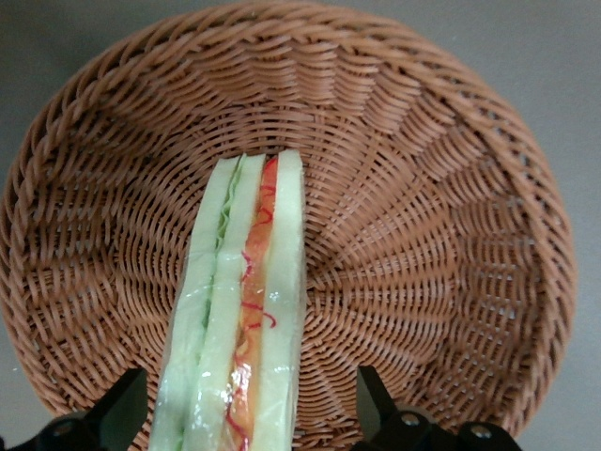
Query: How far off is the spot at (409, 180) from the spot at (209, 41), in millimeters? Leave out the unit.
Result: 123
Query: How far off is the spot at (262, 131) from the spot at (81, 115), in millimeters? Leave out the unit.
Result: 86
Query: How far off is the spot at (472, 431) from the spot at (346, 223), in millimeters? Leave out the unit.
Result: 130
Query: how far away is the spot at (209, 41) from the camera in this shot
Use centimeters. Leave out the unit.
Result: 15.2
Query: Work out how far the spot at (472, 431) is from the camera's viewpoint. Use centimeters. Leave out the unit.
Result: 9.6
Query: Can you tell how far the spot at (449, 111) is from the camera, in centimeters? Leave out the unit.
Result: 15.9
